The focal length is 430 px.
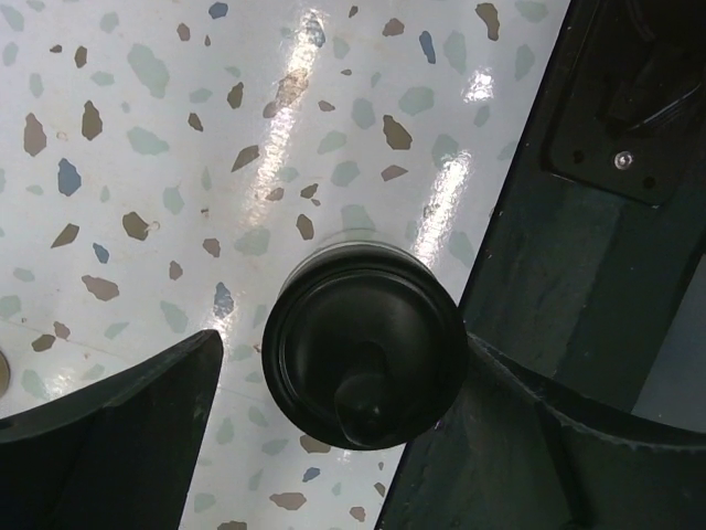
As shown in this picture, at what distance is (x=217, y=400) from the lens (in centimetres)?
24.3

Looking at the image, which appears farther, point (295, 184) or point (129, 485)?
point (295, 184)

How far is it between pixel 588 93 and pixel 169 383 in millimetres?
229

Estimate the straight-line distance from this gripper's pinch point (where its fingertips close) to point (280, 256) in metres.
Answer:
0.096

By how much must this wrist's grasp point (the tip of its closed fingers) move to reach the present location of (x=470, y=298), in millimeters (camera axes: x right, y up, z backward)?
(68, 8, -87)

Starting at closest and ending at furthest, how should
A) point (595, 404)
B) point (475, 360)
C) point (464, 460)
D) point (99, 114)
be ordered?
point (595, 404) → point (475, 360) → point (99, 114) → point (464, 460)

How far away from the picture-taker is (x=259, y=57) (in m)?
0.218

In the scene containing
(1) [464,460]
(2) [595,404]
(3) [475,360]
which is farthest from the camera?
(1) [464,460]

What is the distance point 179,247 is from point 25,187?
85mm

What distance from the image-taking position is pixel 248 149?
0.224 m

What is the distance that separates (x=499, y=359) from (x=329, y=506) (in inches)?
7.56

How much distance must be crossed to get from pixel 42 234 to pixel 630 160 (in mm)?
313

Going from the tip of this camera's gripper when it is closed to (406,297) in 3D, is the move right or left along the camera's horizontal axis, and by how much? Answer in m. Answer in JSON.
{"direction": "right", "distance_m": 0.022}

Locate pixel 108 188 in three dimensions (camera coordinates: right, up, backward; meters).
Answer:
(-0.133, 0.042, -0.225)

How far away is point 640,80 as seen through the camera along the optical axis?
0.215m

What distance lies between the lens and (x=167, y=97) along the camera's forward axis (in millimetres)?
219

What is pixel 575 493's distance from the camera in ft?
0.219

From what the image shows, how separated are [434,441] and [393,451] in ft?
0.080

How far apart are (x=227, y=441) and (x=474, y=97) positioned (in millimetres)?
233

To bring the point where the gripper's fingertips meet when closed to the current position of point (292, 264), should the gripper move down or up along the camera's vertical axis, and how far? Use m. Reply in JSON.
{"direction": "up", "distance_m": 0.027}

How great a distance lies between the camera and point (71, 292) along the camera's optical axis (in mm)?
233

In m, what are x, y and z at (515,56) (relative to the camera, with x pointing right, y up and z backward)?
(0.080, 0.109, -0.220)

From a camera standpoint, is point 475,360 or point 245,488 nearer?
point 475,360

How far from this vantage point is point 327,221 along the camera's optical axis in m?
0.230

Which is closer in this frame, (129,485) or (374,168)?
(129,485)

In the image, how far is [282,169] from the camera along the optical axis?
226 mm

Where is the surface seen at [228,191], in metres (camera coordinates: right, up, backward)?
(-0.069, 0.041, -0.227)
